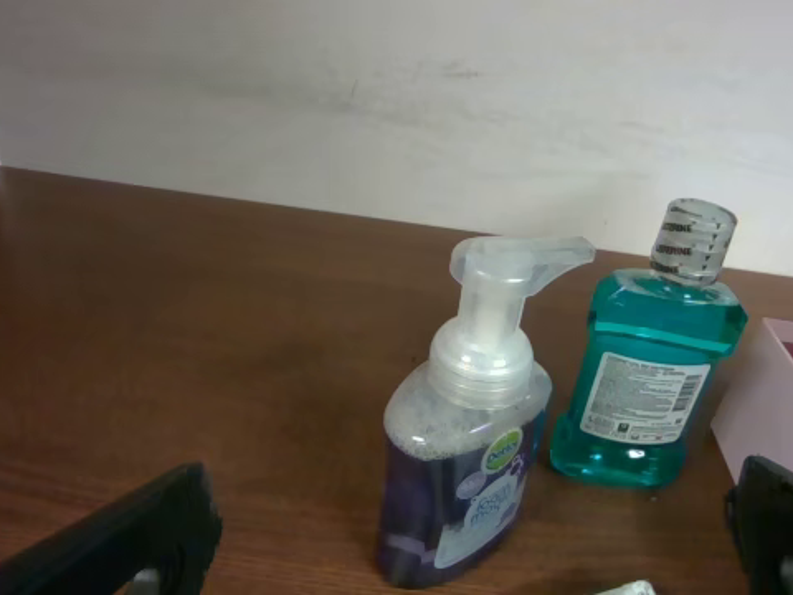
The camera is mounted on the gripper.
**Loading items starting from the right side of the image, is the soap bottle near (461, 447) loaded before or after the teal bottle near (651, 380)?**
after

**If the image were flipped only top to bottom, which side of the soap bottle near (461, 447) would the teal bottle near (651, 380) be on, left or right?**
right

